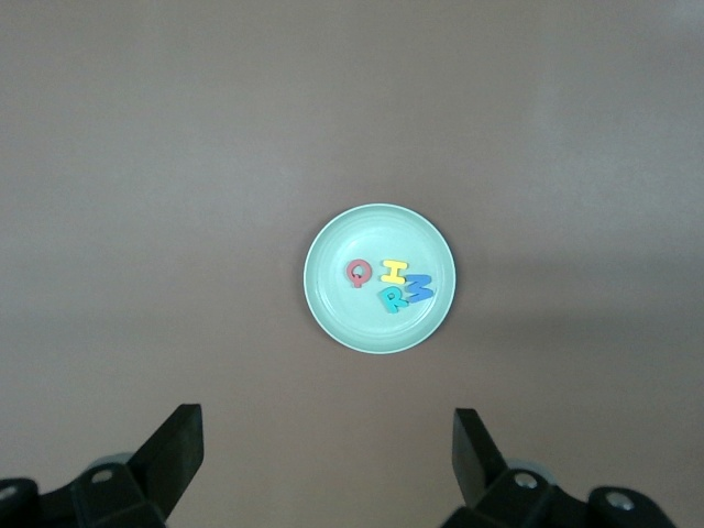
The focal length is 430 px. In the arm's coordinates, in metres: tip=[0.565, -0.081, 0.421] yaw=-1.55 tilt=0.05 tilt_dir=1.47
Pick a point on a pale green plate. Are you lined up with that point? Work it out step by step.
Pale green plate: pixel (331, 314)
Spot straight below the gripper: (363, 288)
Offset right in the picture ~ -0.044 m
Offset up in the picture ~ -0.034 m
Picture right, in the arm's axes = (cos(yaw), sin(yaw)) = (cos(-1.55), sin(-1.55)) = (0.021, -1.000)
Picture up, in the arm's axes = (-sin(yaw), cos(yaw)) = (1.000, 0.021)
Move = offset right * picture right + offset up * picture up = -0.044 * (0.021, -1.000) + (-0.034) * (1.000, 0.021) = (-0.035, 0.043) m
Target = tip + move = (0.565, -0.081) + (-0.035, 0.043) = (0.530, -0.038) m
Distance to move = sqrt((-0.035)**2 + 0.043**2) = 0.055 m
Lined up (within 0.02 m)? 0.055 >= 0.02, so no
